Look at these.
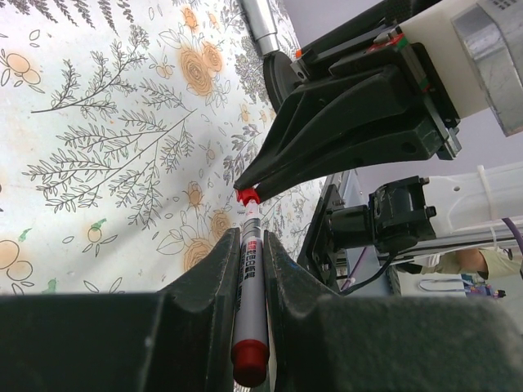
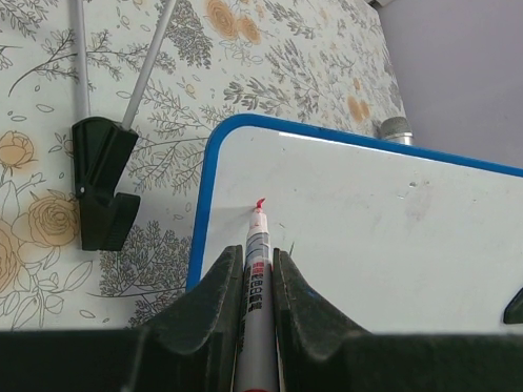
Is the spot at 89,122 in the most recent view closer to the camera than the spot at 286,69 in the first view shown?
Yes.
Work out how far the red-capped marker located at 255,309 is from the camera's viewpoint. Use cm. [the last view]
10.8 cm.
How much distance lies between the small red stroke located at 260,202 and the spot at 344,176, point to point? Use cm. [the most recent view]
5.1 cm.
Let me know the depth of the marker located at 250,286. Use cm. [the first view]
10.5 cm.
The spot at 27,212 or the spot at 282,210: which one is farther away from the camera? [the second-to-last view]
The spot at 282,210.
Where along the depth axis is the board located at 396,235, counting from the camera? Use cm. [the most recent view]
24.8 cm.
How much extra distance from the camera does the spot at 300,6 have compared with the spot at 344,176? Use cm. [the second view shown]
29.3 cm.
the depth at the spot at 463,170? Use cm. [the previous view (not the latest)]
65.9 cm.
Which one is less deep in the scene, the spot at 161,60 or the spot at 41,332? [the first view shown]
The spot at 41,332.
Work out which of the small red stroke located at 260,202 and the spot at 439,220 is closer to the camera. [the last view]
The small red stroke located at 260,202.
